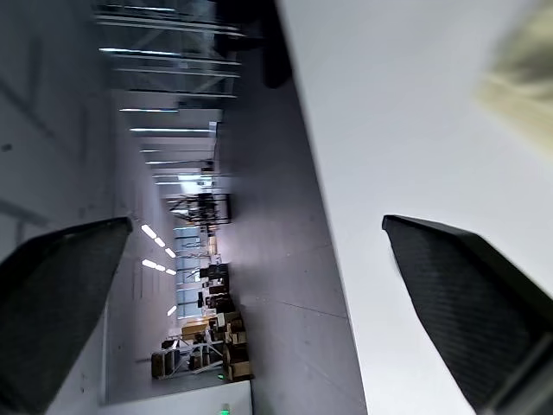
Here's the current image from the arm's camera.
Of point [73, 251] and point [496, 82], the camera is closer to point [73, 251].
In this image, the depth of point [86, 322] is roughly 73 mm.
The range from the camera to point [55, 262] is 62 mm.
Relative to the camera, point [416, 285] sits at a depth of 79 mm.
